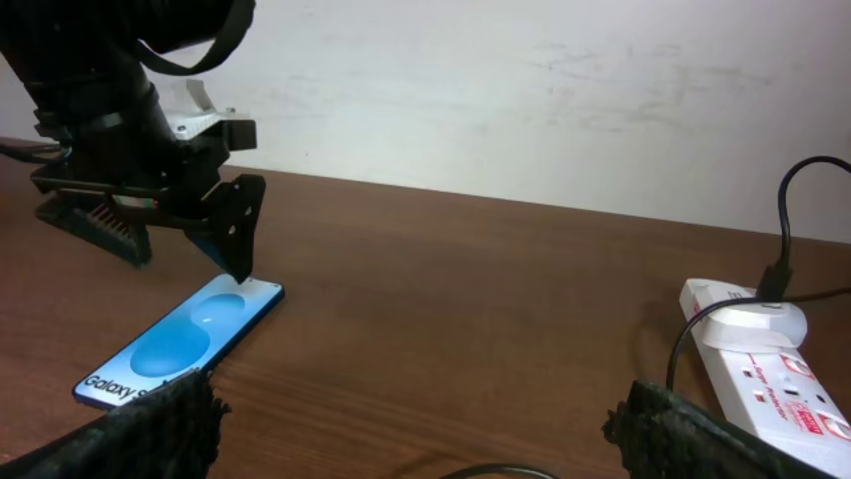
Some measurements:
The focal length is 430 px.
(1) Pick the item nearer the photo's left edge: the phone or the white elongated power strip?
a) the phone b) the white elongated power strip
Solution: a
(2) In this frame rotated by 180 degrees, is the phone to the right or left of the white elongated power strip?
a) right b) left
Solution: a
